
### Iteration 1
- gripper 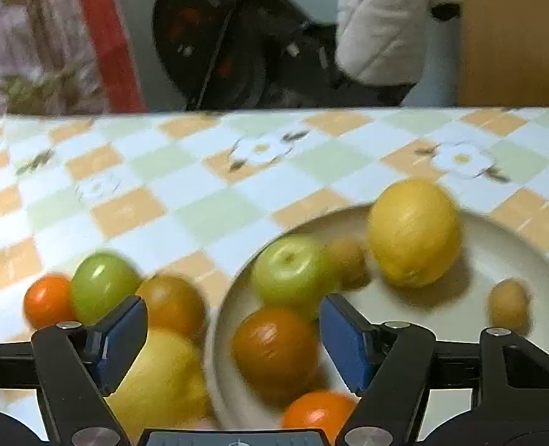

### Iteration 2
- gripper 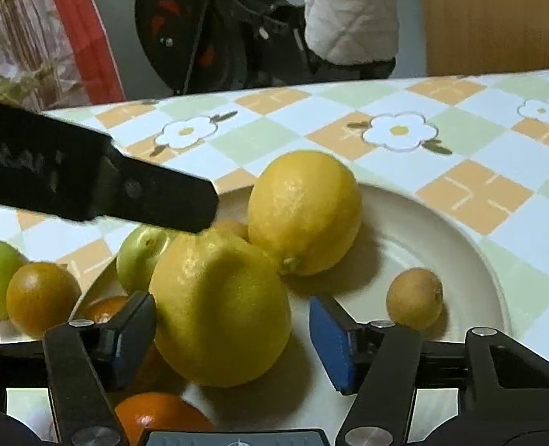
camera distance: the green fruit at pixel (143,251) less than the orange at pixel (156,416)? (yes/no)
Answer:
No
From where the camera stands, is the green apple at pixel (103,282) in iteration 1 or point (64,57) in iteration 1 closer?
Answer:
The green apple at pixel (103,282) in iteration 1
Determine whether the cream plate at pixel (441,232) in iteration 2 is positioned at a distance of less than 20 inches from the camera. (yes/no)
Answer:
Yes
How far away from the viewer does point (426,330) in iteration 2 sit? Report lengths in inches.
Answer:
7.5 inches
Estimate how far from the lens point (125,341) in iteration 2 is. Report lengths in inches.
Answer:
4.0 inches
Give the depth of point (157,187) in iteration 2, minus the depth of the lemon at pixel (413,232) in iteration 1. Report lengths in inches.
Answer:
-4.0 inches
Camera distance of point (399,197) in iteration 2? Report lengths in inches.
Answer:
9.0 inches
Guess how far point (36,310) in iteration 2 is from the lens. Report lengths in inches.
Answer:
8.2 inches
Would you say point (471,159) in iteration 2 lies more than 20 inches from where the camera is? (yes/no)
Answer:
No
